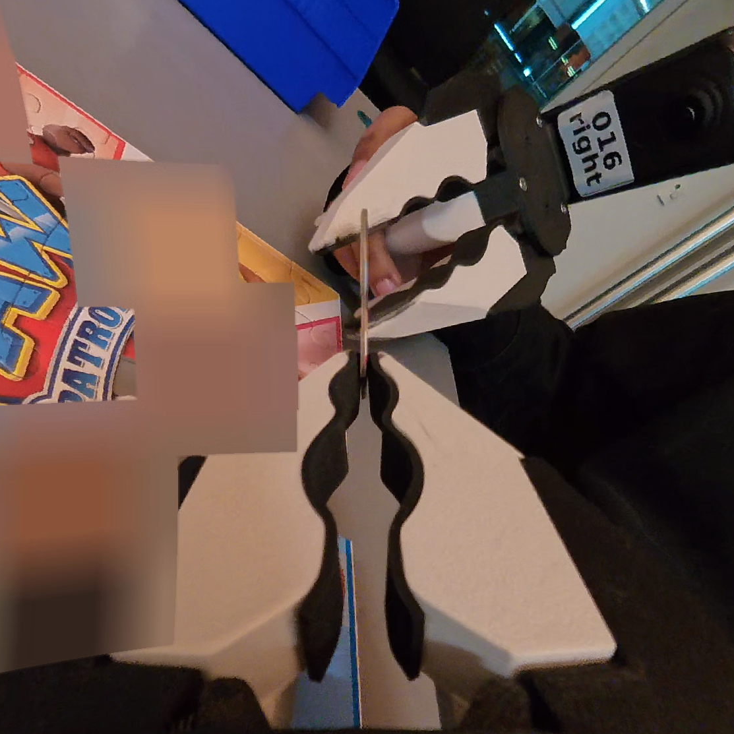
Can you measure pixel <548, 690> to pixel <598, 504>? [millimetres] Just the number. Answer: 292
Can you measure pixel <502, 329> to pixel <347, 491>? [millimetres] Just the number. Answer: 206
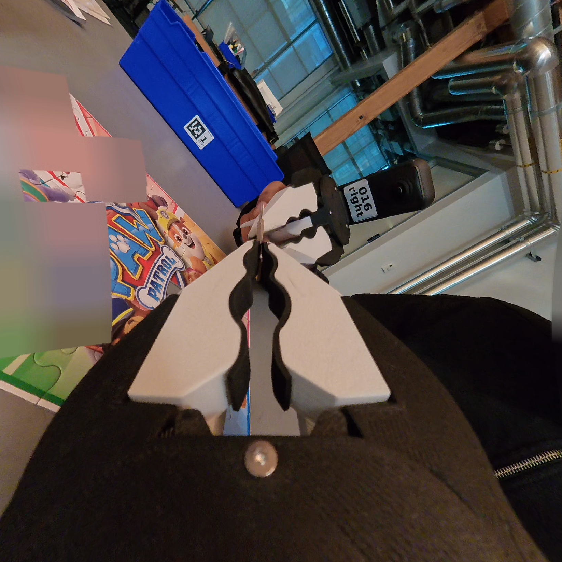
Can you measure pixel <126, 249> to pixel <456, 83>? [millimetres] Just the number. Answer: 3558
Can you measure pixel <194, 535> to pixel <552, 194>? [millimetres] Just the number. Answer: 3468
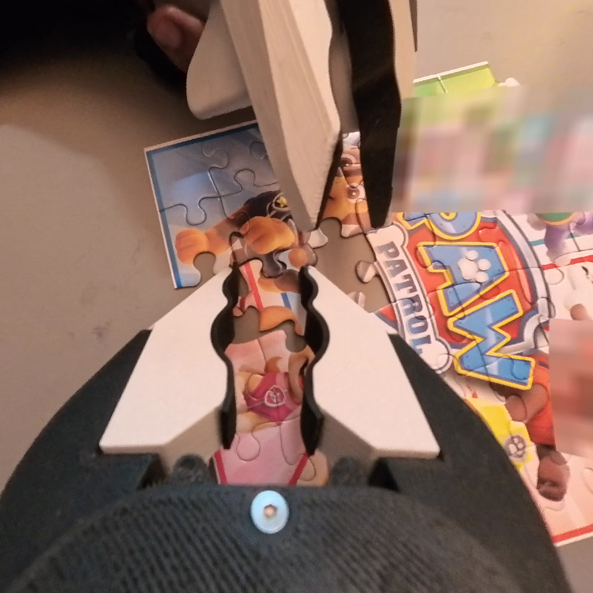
Can you measure pixel <385, 255> to pixel <397, 532>? [millimetres] Just the number. Answer: 129
Can you measure pixel <555, 503> to pixel <133, 256>? [millimetres] Just the number. Answer: 224
